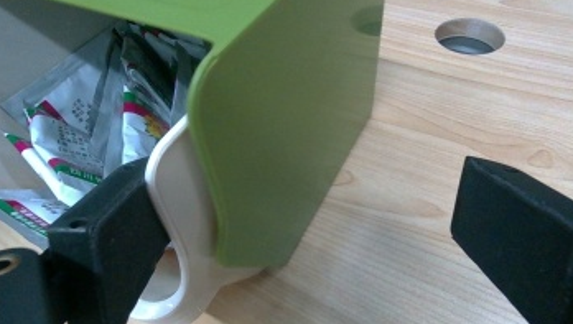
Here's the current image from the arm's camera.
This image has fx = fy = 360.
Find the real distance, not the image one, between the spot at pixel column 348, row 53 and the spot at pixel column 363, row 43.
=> 2.0 cm
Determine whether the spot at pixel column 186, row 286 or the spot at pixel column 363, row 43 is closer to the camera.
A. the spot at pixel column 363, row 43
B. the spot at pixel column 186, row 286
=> B.
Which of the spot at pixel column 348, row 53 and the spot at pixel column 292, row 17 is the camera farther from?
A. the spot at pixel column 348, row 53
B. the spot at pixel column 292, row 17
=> A.
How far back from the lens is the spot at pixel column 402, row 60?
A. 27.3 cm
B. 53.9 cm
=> A.
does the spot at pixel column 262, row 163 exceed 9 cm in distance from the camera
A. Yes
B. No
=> A.
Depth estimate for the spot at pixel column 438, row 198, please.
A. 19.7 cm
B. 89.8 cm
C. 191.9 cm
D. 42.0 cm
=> A.
